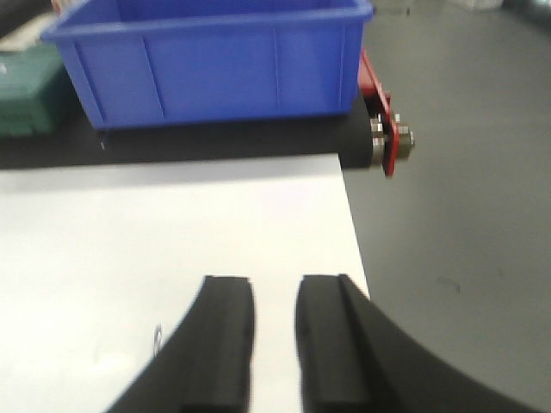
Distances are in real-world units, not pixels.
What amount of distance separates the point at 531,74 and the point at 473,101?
516mm

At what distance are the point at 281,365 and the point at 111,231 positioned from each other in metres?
0.307

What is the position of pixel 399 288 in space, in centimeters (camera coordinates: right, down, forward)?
(39.3, 31.0, 135.8)

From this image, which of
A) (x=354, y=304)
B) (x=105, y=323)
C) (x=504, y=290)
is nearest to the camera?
(x=354, y=304)

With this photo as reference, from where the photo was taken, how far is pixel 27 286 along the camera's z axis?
52.1cm

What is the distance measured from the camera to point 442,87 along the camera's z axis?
7.901ft

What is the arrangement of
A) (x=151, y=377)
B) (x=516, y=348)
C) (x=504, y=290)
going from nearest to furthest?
1. (x=151, y=377)
2. (x=516, y=348)
3. (x=504, y=290)

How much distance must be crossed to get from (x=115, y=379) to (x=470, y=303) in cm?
116.8

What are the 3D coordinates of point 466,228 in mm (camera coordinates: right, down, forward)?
(687, 135, 1547)

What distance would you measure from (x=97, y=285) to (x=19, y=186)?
0.279 m

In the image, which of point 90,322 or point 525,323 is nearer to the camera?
point 90,322

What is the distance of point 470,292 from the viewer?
133.4 centimetres

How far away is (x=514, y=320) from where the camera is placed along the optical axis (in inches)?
49.27

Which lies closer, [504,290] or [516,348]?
[516,348]

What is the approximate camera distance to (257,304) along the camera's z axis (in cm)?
47.8

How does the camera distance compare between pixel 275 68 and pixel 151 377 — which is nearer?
pixel 151 377

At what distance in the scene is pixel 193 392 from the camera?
0.071 meters

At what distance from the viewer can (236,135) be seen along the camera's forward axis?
0.709m

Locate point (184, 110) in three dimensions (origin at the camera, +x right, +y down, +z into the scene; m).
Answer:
(-0.149, -0.133, 0.705)

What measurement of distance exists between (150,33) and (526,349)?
123.0 cm

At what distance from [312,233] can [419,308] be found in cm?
88.9

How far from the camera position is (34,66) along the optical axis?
2.534 feet

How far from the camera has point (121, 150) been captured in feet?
2.316
